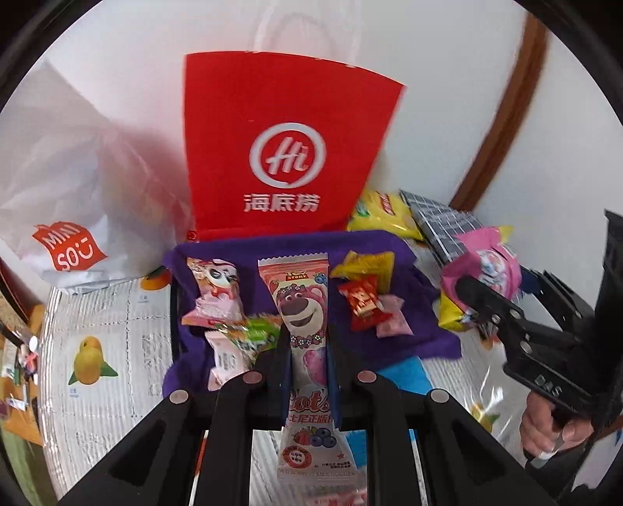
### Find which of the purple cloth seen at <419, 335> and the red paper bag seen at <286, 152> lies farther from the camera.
the purple cloth

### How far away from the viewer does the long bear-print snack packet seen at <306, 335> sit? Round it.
Looks like 10 centimetres.

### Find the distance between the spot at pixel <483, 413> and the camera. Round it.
Roughly 24 centimetres from the viewpoint.

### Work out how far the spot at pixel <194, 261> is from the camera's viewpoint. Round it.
The depth is 25 centimetres.

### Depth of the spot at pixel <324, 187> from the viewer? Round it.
Looks like 29 centimetres.

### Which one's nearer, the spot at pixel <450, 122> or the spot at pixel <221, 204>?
The closer one is the spot at pixel <221, 204>.

